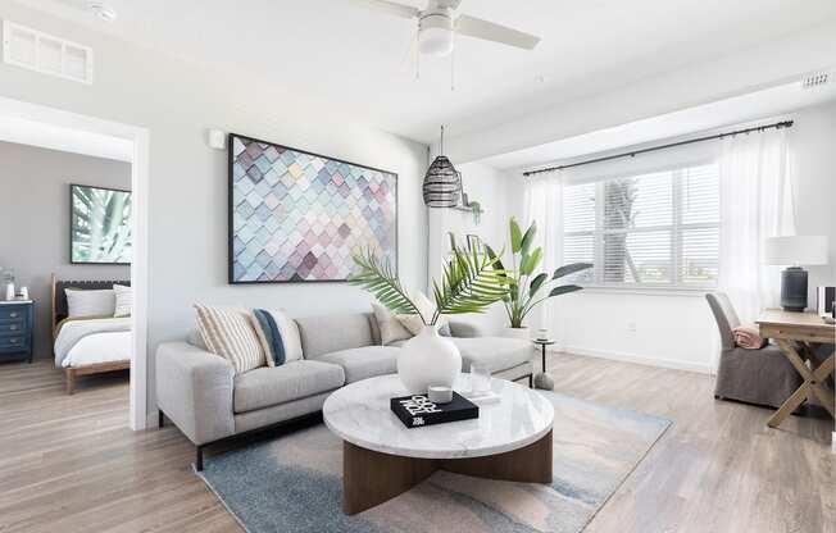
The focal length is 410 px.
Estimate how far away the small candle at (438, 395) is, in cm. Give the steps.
Opposite edges: (427, 395), (453, 395)
Real size: about 12.4 cm
Apparent size = 453 - 427 = 26 px
Distance from the camera = focal length * real size / apparent size = 410 * 12.4 / 26 = 195.5 cm
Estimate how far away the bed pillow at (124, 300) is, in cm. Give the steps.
Opposite edges: (122, 284), (122, 317)
Real size: about 37.5 cm
Apparent size = 317 - 284 = 33 px
Distance from the camera = focal length * real size / apparent size = 410 * 37.5 / 33 = 465.9 cm
